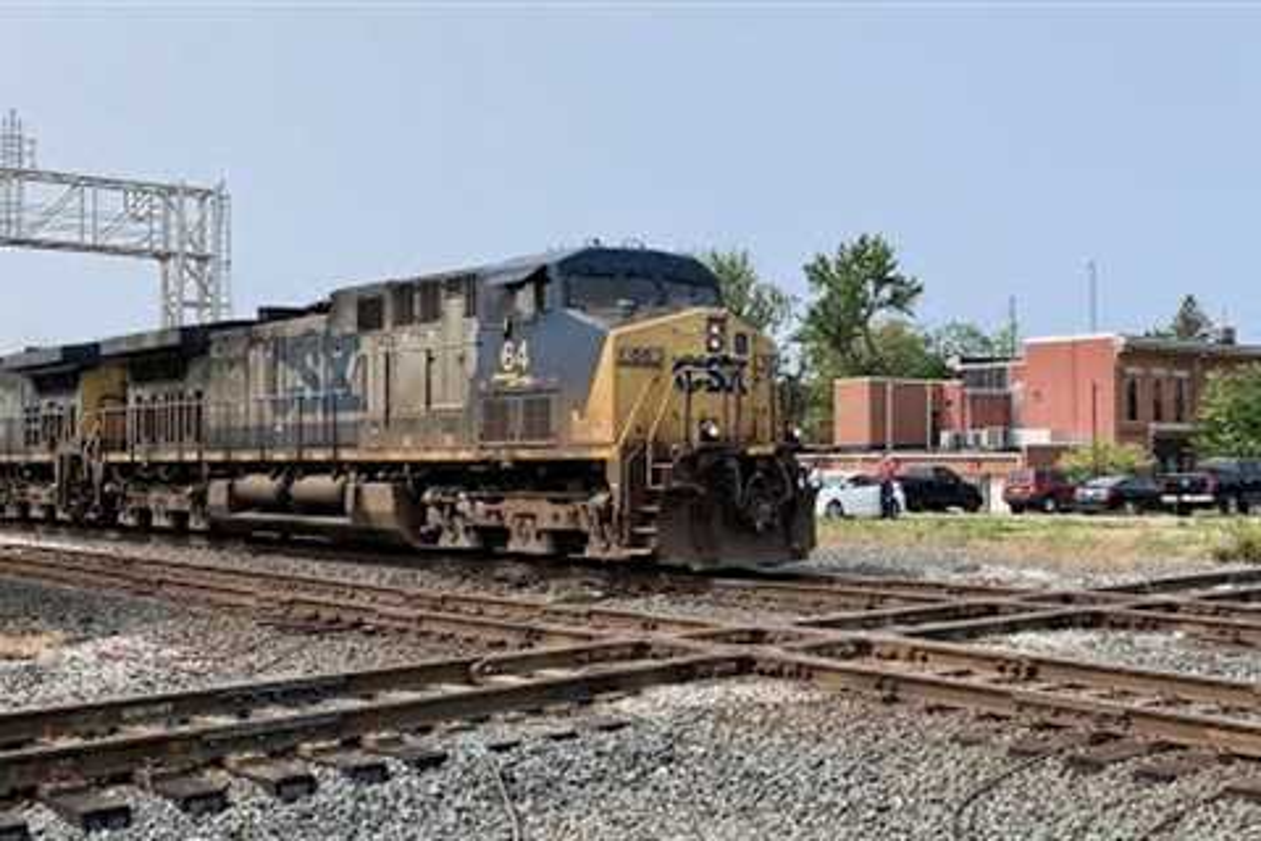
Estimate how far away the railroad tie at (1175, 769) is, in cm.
636.9
